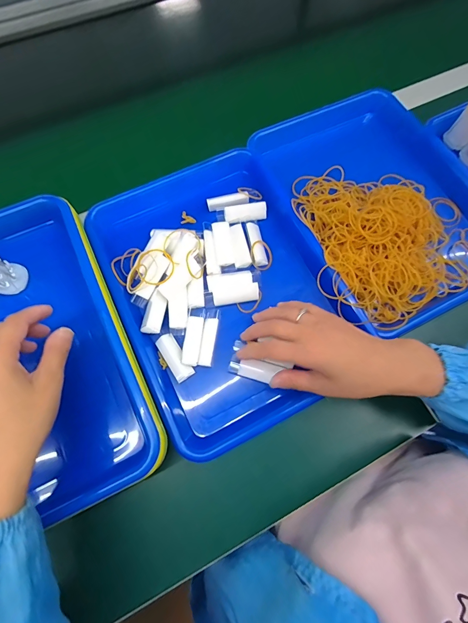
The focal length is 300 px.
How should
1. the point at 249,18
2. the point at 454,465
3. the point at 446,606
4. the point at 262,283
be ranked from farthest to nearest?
1. the point at 249,18
2. the point at 262,283
3. the point at 454,465
4. the point at 446,606

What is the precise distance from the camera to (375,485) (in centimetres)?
28.9

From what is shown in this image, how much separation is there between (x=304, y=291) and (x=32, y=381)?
11.69 inches

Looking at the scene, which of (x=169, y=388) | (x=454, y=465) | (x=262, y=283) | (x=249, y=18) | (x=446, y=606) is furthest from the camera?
(x=249, y=18)

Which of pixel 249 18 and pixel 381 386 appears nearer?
pixel 381 386

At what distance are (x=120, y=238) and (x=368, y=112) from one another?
441mm

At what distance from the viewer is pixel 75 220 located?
35.3 centimetres

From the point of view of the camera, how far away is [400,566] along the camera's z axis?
20.6cm

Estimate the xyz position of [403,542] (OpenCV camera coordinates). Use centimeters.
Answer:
(12.1, 16.5, 21.6)

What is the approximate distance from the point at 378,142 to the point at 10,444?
620mm

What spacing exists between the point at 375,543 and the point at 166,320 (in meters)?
0.27

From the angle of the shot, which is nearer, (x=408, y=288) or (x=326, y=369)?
(x=326, y=369)

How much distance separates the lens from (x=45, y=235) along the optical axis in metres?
0.38

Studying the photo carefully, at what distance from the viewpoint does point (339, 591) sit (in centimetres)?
20.4

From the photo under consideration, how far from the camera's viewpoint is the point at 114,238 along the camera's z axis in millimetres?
394

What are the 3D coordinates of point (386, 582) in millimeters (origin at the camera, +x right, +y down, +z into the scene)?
(101, 179, 201)

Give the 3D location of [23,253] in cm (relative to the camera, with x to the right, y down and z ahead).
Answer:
(-25.5, -7.0, 36.8)

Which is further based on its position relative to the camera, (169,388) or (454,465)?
(169,388)

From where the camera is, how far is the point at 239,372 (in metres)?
0.34

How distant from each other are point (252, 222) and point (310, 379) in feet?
0.71

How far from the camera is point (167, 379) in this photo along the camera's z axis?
34.1 centimetres

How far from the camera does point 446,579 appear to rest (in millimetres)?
193

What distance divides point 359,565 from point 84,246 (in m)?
0.38
